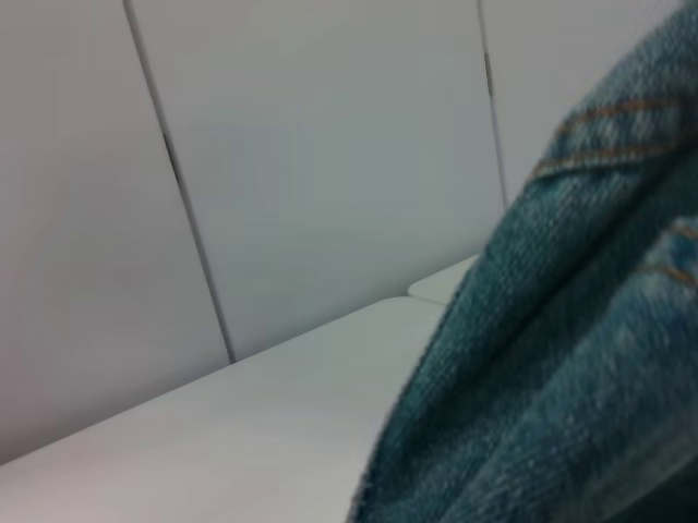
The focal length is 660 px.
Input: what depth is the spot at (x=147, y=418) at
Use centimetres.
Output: 56.1 centimetres.
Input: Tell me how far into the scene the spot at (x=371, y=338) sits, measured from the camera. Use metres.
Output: 0.635 metres.
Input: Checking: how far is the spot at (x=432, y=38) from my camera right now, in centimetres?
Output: 70.7 centimetres.
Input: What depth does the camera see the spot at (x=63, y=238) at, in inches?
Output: 20.8 inches.
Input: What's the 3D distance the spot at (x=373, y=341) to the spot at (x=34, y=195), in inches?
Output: 12.4 inches.
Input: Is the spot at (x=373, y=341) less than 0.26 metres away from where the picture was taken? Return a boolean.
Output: False
